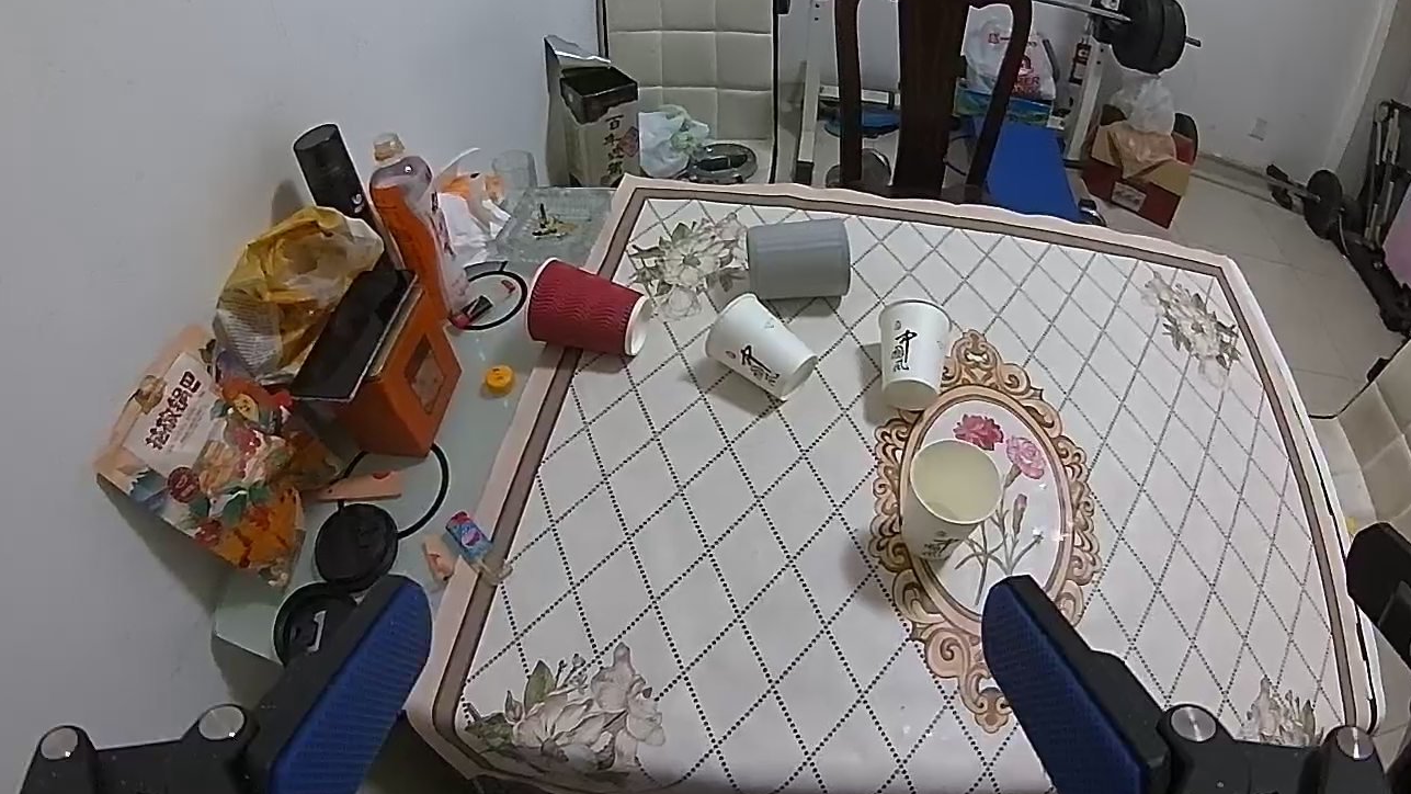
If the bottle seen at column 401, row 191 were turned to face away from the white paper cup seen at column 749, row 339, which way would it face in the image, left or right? Left.
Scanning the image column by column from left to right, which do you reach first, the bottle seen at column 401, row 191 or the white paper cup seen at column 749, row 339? The bottle.
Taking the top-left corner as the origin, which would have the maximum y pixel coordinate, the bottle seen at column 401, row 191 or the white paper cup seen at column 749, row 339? The white paper cup.
